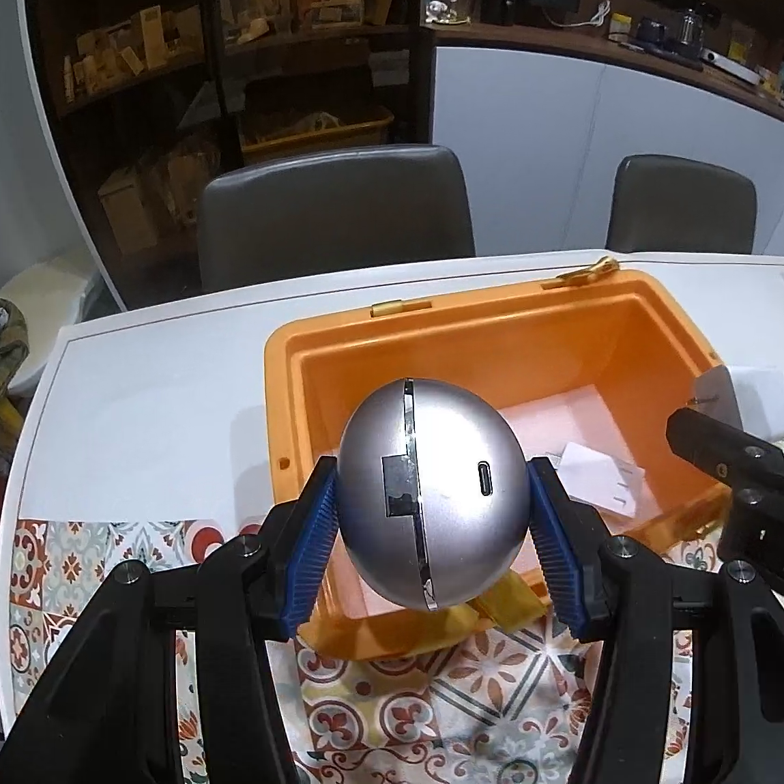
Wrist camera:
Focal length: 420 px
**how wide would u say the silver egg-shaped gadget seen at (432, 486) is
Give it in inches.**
1.9

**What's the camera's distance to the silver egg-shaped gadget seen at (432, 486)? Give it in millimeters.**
95

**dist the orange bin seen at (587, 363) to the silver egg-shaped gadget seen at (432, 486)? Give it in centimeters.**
29.8

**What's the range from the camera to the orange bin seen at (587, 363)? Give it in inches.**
14.1

